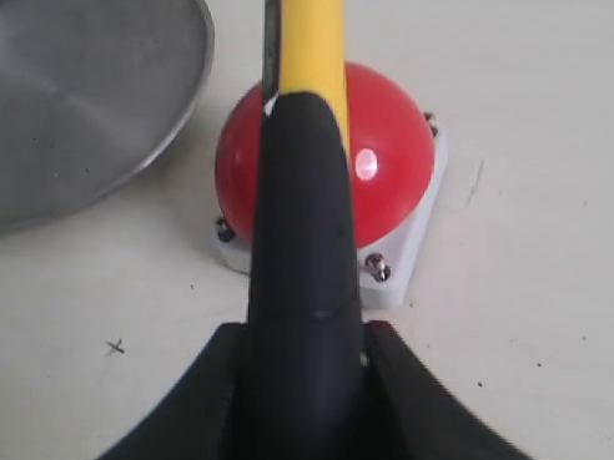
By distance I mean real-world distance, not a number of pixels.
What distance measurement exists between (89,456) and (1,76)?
24.9cm

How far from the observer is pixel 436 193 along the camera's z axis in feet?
0.90

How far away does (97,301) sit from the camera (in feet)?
0.97

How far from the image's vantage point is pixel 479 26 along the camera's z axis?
32.8cm

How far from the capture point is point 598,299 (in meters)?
0.25

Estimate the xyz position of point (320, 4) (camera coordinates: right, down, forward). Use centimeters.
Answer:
(0.3, -4.3, 11.6)

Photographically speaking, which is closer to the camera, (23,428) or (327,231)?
(327,231)

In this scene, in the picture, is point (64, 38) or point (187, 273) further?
point (64, 38)

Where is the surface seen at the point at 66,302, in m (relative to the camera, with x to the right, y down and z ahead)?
(-0.116, 0.035, 0.300)

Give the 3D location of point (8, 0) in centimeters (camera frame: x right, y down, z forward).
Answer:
(-20.1, -15.4, 40.6)

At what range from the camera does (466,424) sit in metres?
0.08

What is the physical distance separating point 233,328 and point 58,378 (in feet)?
0.66

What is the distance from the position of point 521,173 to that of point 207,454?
239 mm

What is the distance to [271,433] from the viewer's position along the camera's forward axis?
87 millimetres

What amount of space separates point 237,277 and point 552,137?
16.0 cm

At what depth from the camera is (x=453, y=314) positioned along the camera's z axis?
10.12 inches

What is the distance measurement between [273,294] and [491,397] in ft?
0.56

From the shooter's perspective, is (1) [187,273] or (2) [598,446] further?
(1) [187,273]

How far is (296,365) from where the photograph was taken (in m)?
0.09

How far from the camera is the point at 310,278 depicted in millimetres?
94

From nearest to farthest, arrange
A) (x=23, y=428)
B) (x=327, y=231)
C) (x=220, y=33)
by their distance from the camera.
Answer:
1. (x=327, y=231)
2. (x=23, y=428)
3. (x=220, y=33)

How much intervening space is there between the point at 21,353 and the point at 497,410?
0.21 m

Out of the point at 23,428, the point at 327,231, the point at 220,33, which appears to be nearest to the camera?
the point at 327,231
